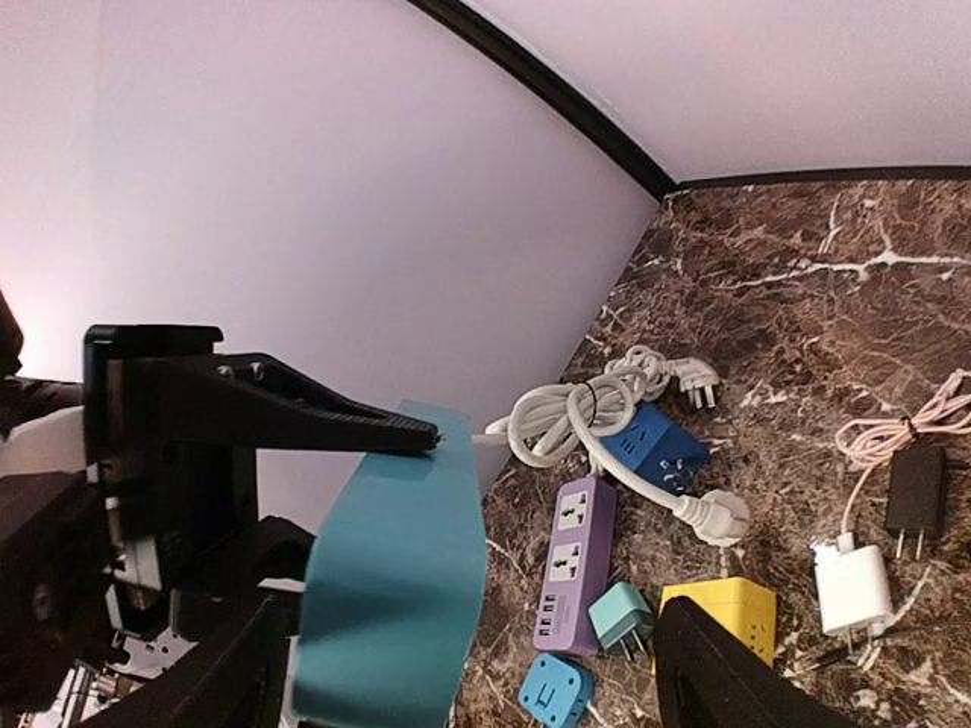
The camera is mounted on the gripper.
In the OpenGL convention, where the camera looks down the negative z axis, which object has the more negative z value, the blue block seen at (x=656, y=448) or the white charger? The blue block.
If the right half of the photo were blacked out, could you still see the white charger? No.
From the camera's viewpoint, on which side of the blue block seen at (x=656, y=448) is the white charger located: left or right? Right.
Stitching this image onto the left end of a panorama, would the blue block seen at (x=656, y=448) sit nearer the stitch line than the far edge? Yes.
